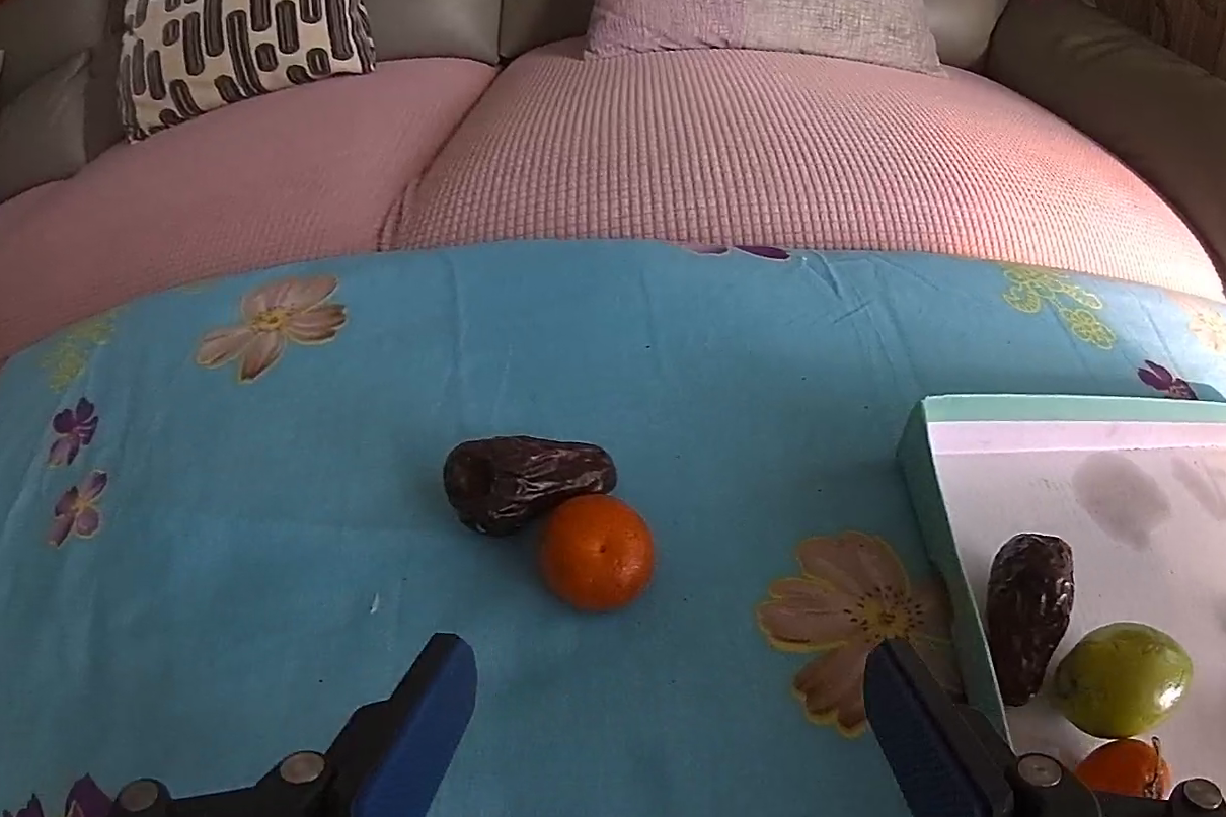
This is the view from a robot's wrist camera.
Operator: What does the dark wrinkled fruit seen at (504, 484) measure lengthwise?
[A] 10.4 centimeters
[B] 5.0 centimeters
Robot: [B]
Operator: Can you tell how far the pink quilted seat cover seen at (706, 146) is from the camera?
[A] 25.7 centimeters
[B] 39.5 centimeters
Robot: [B]
Operator: Judging by the image, how wide do you think the dark wrinkled fruit seen at (504, 484) is?
[A] 2.7 centimeters
[B] 5.6 centimeters
Robot: [A]
Operator: Let me know the depth of the dark wrinkled fruit seen at (504, 484).
[A] 18.8 centimeters
[B] 12.4 centimeters
[C] 43.5 centimeters
[D] 28.6 centimeters
Robot: [A]
Operator: How do the blue flowered cloth and the smooth oval green fruit seen at (1123, 676) compare, which is closer to the camera?
[A] the smooth oval green fruit
[B] the blue flowered cloth
Robot: [A]
